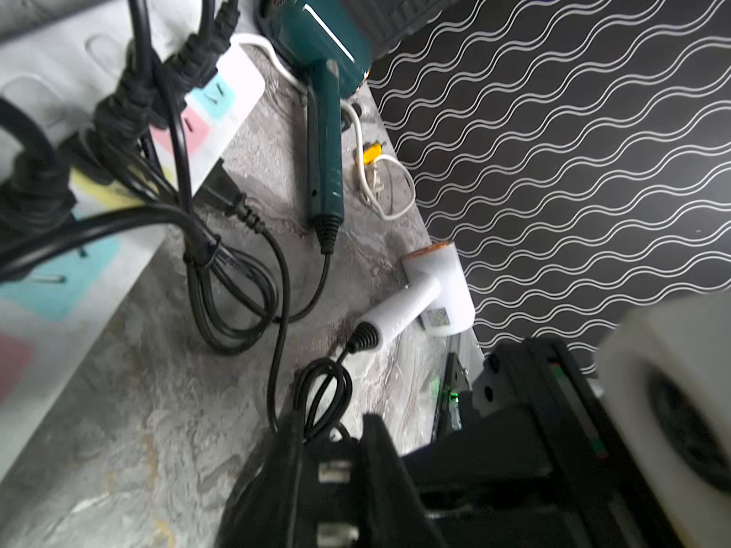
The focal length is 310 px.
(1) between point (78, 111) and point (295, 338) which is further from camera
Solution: point (295, 338)
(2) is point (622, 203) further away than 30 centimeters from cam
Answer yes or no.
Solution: yes
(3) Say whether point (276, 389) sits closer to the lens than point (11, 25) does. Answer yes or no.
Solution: no
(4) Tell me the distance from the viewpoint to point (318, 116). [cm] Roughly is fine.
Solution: approximately 29 centimeters
